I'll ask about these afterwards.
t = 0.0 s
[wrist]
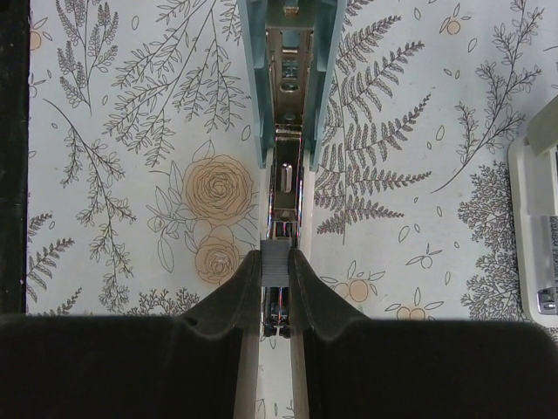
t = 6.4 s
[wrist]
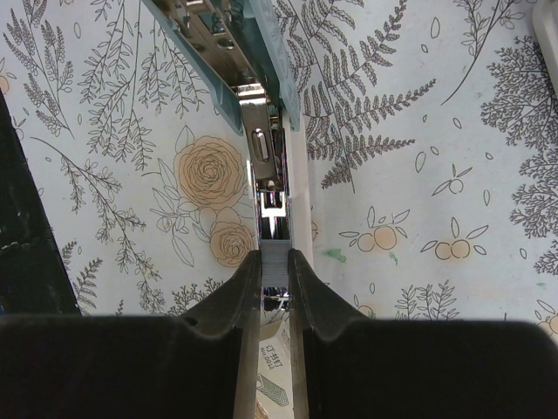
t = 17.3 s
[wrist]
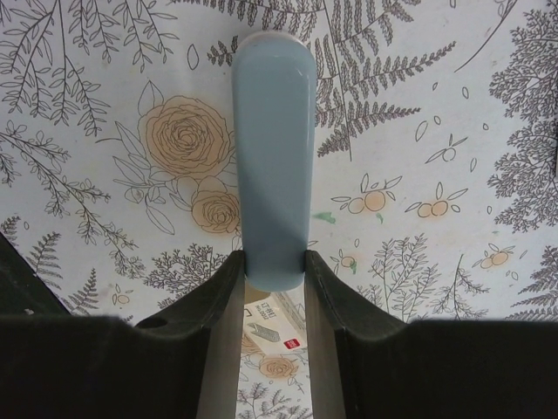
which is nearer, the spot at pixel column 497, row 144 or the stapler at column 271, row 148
stapler at column 271, row 148
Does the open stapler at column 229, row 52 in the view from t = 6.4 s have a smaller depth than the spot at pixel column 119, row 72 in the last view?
Yes
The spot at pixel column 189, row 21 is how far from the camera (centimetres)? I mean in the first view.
19.3
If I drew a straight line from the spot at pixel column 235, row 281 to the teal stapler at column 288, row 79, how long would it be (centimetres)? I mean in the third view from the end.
7.1
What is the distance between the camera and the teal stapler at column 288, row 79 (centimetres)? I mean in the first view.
11.8
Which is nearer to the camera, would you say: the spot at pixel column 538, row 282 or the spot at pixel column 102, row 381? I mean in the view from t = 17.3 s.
spot at pixel column 102, row 381
